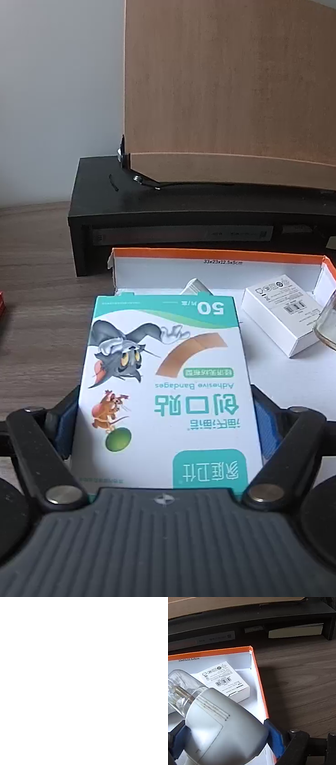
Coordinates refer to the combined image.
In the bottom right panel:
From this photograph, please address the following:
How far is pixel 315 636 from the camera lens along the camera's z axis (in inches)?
17.23

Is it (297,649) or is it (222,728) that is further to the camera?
(297,649)

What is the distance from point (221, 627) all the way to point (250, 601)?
9.5 cm

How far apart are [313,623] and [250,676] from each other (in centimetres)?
21.1

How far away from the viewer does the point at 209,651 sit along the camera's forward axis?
0.320m

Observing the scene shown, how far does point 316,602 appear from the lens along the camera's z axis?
0.408 metres

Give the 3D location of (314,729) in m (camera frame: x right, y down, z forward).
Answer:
(0.097, 0.073, 0.263)

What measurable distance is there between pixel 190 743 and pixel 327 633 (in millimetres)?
415

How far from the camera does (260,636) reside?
437 millimetres

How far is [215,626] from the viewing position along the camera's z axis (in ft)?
1.104

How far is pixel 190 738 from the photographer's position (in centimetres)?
11.1

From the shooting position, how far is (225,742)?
105 millimetres

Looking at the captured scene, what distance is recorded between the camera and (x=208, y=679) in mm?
296

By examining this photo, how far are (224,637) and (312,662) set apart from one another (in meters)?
0.205

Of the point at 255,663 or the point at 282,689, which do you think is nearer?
the point at 255,663

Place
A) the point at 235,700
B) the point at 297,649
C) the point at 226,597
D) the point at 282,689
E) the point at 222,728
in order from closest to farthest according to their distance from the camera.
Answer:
the point at 222,728 → the point at 235,700 → the point at 282,689 → the point at 226,597 → the point at 297,649

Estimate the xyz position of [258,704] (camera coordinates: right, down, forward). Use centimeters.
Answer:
(1.1, 3.5, 27.9)

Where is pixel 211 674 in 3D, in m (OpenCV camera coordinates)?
(-0.068, -0.012, 0.305)

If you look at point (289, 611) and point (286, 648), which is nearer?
point (289, 611)

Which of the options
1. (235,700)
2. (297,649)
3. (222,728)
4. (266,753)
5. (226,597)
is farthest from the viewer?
(297,649)

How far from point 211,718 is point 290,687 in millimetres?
234

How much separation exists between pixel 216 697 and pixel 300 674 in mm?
256

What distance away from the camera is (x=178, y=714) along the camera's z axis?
10.93 inches
